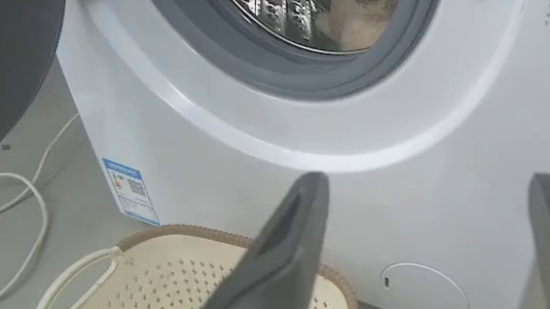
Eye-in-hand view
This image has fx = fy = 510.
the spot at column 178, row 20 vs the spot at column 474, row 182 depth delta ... 132 millimetres
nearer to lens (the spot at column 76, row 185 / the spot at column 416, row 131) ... The spot at column 416, row 131
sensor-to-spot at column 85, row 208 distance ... 944 millimetres
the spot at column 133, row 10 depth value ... 612 millimetres
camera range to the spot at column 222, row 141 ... 626 millimetres
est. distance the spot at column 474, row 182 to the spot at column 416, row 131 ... 75 millimetres
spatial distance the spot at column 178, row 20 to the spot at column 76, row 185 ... 521 millimetres
